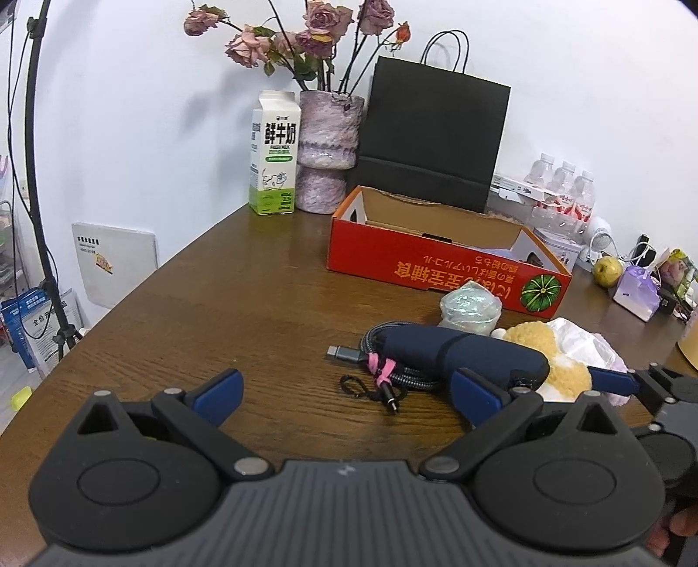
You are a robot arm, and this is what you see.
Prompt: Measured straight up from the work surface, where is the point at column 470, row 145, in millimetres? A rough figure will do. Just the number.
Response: 189

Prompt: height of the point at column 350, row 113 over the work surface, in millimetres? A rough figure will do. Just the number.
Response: 204

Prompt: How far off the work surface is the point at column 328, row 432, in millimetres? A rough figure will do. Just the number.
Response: 0

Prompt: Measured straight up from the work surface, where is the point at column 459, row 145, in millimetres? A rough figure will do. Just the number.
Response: 183

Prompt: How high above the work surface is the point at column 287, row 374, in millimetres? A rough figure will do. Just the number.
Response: 0

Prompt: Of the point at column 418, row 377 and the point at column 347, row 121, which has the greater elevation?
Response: point at column 347, row 121

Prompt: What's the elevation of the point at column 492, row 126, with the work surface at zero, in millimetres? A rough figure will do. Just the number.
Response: 236

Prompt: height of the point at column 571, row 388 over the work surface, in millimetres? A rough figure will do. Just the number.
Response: 53

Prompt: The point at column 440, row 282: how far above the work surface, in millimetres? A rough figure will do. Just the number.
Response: 19

